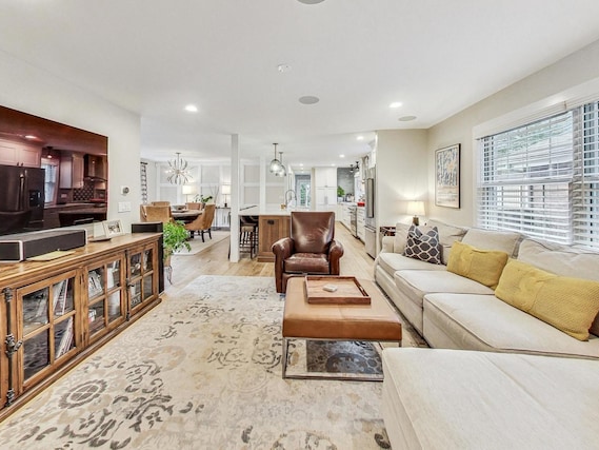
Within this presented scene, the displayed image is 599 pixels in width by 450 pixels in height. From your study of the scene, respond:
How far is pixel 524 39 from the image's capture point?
2.17 m

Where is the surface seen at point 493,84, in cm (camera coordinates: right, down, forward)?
(209, -151, 305)

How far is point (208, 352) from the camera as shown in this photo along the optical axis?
7.40 feet

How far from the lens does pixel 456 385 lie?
1.20m

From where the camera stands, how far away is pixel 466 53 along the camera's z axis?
2362mm

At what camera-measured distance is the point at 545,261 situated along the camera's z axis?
2.07m

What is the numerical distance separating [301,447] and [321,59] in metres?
2.77

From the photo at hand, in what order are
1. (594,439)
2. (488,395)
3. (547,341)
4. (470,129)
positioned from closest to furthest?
1. (594,439)
2. (488,395)
3. (547,341)
4. (470,129)

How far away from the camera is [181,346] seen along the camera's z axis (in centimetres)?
234

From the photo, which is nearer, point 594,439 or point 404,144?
point 594,439

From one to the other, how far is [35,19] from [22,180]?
115 cm

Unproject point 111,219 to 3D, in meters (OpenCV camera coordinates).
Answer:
(-2.33, -0.06, 3.40)

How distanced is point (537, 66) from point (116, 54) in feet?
12.3

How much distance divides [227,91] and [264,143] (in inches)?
125

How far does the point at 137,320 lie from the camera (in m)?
2.79

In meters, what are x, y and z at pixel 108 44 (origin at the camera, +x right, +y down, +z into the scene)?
(-1.50, -1.42, 2.17)

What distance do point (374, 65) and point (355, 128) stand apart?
2343 mm

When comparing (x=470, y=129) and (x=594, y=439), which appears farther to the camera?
(x=470, y=129)

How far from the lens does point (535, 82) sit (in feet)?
9.05

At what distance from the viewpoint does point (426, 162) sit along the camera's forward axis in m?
5.05

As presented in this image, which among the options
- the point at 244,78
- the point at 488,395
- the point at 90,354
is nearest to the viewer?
the point at 488,395

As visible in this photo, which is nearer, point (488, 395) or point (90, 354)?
point (488, 395)

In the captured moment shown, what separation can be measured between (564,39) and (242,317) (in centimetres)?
363
